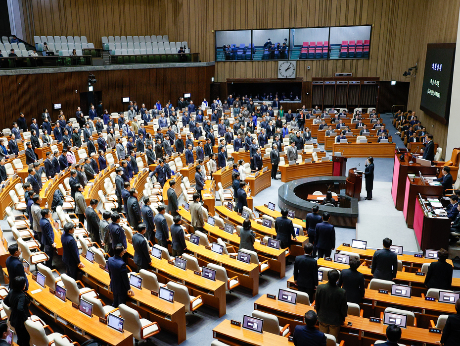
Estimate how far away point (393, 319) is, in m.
5.934
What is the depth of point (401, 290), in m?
6.871
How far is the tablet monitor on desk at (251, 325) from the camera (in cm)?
593.8
